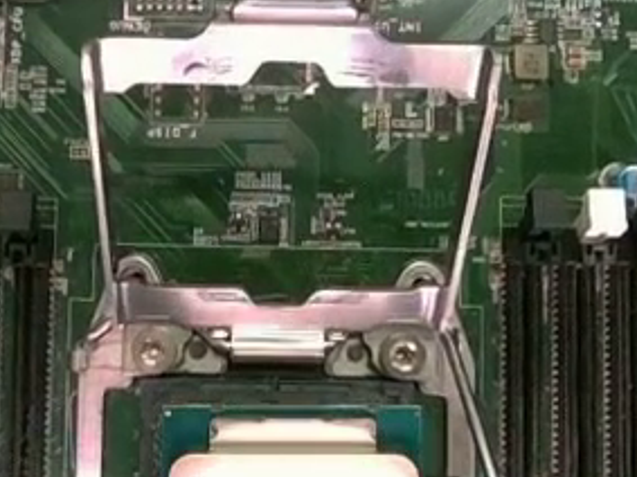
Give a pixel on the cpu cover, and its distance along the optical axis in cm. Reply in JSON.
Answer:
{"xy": [368, 61], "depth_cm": 12.9}

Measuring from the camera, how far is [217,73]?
129 mm

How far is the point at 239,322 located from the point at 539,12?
0.280ft

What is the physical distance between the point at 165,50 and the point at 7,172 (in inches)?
2.39

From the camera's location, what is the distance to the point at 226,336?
0.167 metres

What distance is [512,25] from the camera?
179 mm

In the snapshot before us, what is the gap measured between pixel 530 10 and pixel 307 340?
79 mm

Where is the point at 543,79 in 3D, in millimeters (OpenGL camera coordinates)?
(44, 31, -177)

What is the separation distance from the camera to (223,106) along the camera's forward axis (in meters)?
0.174

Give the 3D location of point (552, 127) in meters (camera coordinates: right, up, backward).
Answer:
(0.046, 0.022, -0.180)

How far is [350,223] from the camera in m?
0.176

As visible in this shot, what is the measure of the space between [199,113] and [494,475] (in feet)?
0.292

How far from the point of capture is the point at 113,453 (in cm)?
17.0

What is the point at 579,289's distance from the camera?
6.94 inches

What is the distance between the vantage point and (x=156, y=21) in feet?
0.566

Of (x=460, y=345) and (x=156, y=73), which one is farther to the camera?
(x=460, y=345)

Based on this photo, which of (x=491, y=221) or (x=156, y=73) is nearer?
(x=156, y=73)

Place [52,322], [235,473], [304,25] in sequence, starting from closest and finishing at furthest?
[304,25], [235,473], [52,322]
